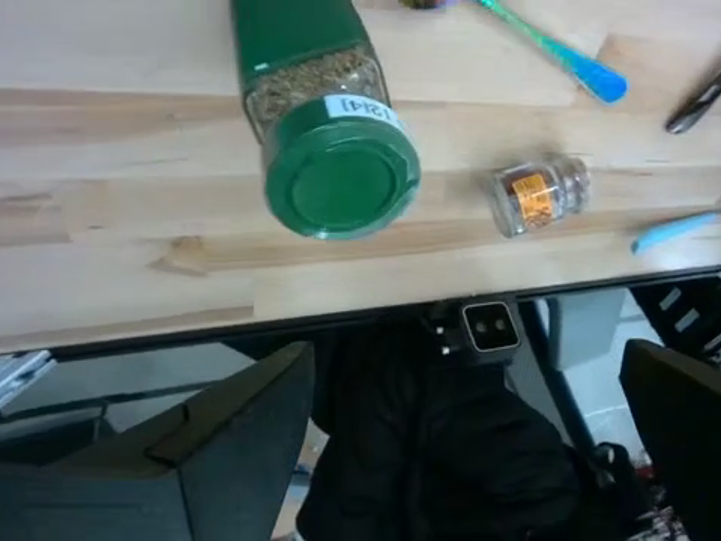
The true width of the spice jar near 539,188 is 3.8 cm.
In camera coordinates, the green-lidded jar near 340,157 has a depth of 12.9 cm.
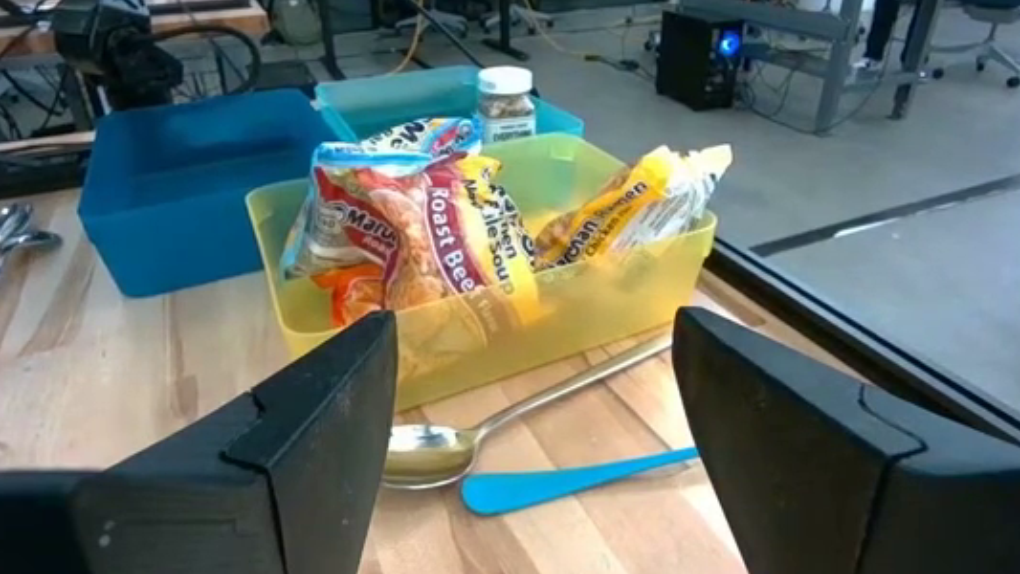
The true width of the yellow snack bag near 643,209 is 4.2 cm.
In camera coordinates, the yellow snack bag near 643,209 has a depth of 33.1 cm.
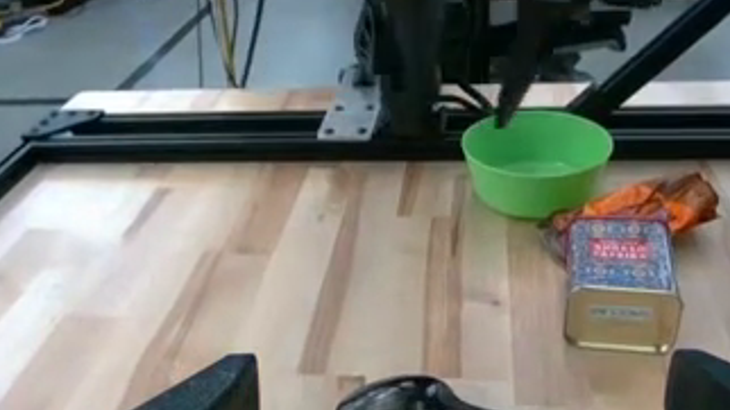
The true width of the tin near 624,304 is 5.9 cm.
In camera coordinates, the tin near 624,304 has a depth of 42.8 cm.
